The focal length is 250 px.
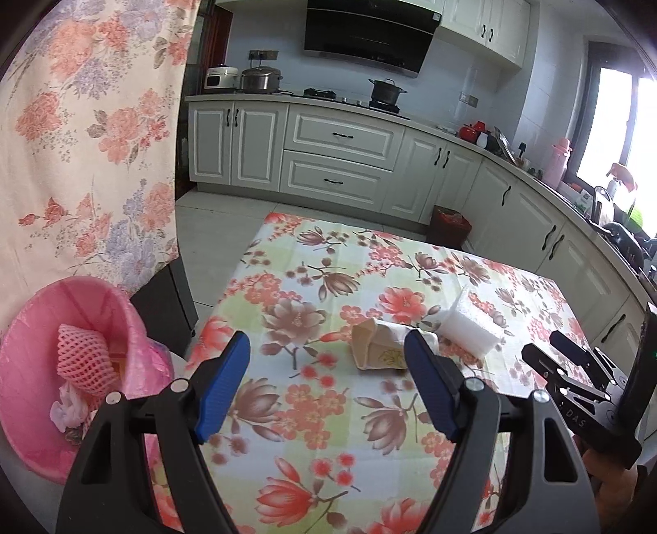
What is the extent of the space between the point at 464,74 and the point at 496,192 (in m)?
1.178

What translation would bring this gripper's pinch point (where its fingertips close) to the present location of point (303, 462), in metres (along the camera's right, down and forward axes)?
(-0.021, 0.144, 0.055)

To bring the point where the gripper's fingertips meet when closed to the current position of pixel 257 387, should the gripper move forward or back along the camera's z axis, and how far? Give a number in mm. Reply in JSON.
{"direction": "forward", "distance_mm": 106}

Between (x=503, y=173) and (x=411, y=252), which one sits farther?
(x=503, y=173)

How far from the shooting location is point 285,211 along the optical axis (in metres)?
1.729

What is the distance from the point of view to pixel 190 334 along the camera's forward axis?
0.850 m

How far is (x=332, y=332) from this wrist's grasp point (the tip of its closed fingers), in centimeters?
18.1

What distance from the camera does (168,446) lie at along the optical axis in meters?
0.045

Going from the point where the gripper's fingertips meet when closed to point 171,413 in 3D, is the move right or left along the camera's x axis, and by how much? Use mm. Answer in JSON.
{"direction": "left", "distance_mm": 47}

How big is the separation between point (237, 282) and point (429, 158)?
156.3cm

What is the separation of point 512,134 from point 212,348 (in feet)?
6.837

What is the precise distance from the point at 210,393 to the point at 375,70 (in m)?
2.200

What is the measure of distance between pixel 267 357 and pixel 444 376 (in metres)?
0.225

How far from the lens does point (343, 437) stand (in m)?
0.210

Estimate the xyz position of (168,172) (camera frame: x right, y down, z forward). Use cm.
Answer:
(-38.7, -23.9, 49.8)

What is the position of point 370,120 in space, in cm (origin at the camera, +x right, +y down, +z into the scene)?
(27.3, -92.6, 135.6)

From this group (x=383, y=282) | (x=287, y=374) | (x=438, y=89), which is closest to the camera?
(x=287, y=374)

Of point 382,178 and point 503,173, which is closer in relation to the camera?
point 503,173

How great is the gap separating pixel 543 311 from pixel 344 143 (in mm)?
1442

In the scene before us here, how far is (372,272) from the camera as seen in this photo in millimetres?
406

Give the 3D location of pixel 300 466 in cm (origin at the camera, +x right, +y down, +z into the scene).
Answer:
(-2.4, 18.1, 18.2)

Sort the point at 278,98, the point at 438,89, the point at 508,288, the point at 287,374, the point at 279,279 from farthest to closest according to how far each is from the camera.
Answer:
1. the point at 438,89
2. the point at 278,98
3. the point at 508,288
4. the point at 279,279
5. the point at 287,374

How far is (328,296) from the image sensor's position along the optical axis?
352 mm

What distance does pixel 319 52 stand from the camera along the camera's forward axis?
4.717ft

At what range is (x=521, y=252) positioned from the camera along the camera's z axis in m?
0.964

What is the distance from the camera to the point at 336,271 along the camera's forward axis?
1.291ft

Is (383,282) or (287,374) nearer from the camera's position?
(287,374)
